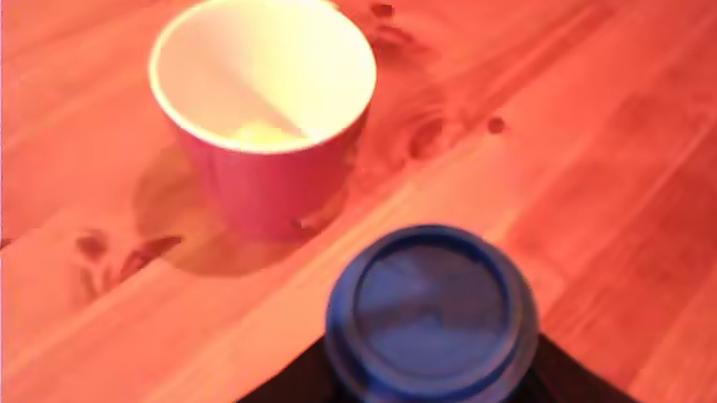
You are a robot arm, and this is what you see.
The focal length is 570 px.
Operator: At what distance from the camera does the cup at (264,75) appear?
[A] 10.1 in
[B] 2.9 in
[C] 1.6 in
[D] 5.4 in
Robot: [A]
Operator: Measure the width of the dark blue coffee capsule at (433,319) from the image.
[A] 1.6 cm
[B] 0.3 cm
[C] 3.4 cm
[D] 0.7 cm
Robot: [C]
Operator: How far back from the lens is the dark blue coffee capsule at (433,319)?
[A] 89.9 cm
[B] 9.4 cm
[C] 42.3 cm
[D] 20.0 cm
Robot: [B]
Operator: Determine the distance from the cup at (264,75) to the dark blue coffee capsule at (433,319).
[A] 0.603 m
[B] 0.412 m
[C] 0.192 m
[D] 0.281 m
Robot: [C]
